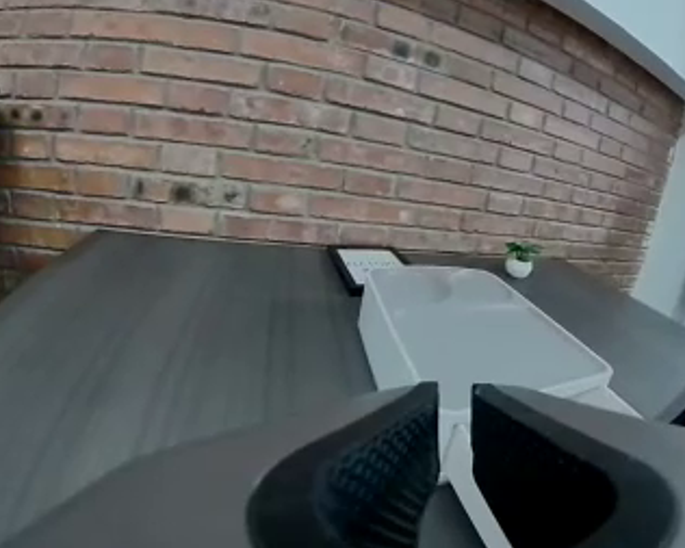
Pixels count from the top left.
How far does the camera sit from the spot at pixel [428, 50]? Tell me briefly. 558 mm or so.
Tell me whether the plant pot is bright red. No, it's white.
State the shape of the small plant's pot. Round
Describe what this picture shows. Dark gripper fingers are at a white, shallow tray-like object on a dark grey surface, with a black-framed sign and a small potted plant near a brick wall behind it.
